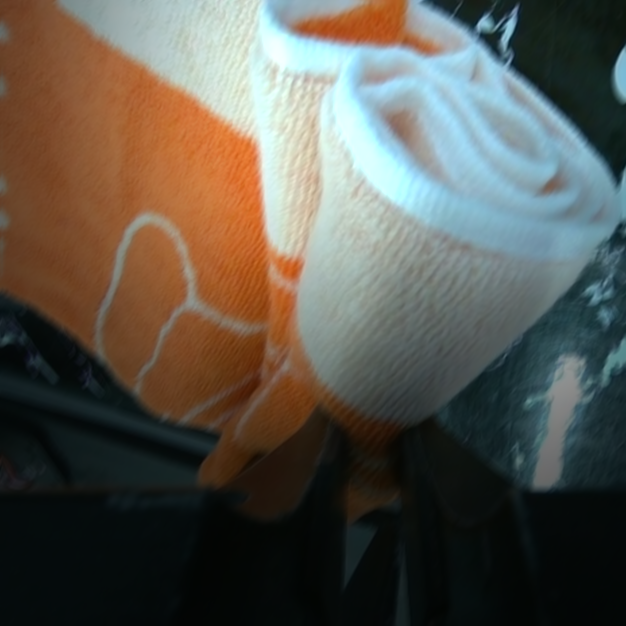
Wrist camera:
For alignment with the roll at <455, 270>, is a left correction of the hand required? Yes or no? no
